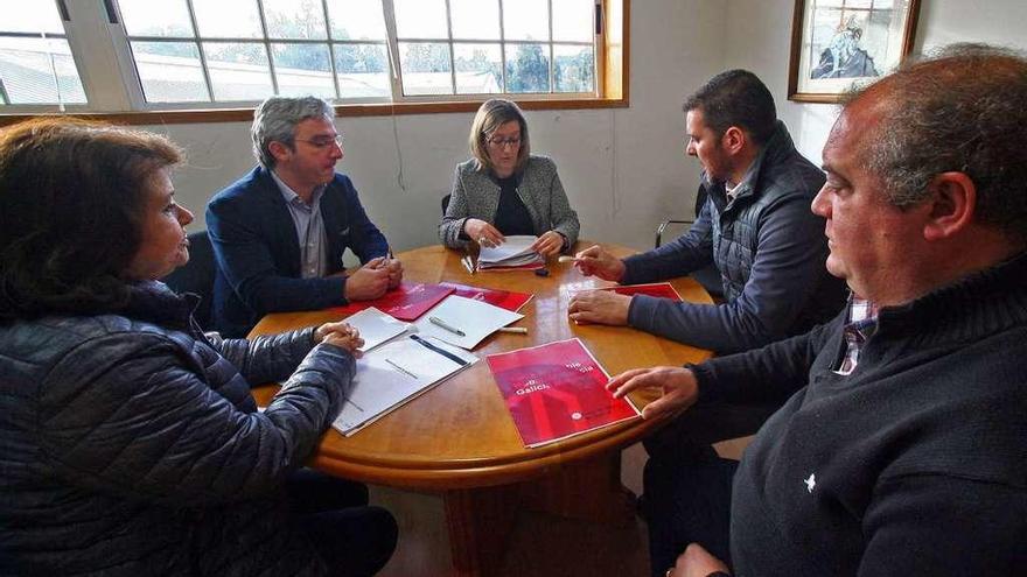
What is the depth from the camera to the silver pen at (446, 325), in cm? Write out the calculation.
Edges: (429, 317), (466, 335)
Physical size across the line of sight ≈ 10.0 cm
Size in pixels = √((466 − 429)² + (335 − 317)²) = 41 px
Focal length ≈ 490 px
Depth = focal length × physical size / size in pixels = 490 × 10.0 / 41 = 119.5 cm
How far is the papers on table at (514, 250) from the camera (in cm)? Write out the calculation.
Edges: (477, 262), (544, 258)
Physical size across the line of sight ≈ 22.5 cm
Size in pixels = √((544 − 477)² + (262 − 258)²) = 67 px
Depth = focal length × physical size / size in pixels = 490 × 22.5 / 67 = 164.6 cm
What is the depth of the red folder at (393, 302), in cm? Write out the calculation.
Edges: (345, 310), (453, 289)
Physical size across the line of sight ≈ 30.6 cm
Size in pixels = √((453 − 345)² + (310 − 289)²) = 110 px
Depth = focal length × physical size / size in pixels = 490 × 30.6 / 110 = 136.3 cm
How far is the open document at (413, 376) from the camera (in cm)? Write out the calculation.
Edges: (333, 428), (467, 350)
Physical size across the line of sight ≈ 30.6 cm
Size in pixels = √((467 − 333)² + (428 − 350)²) = 155 px
Depth = focal length × physical size / size in pixels = 490 × 30.6 / 155 = 96.7 cm
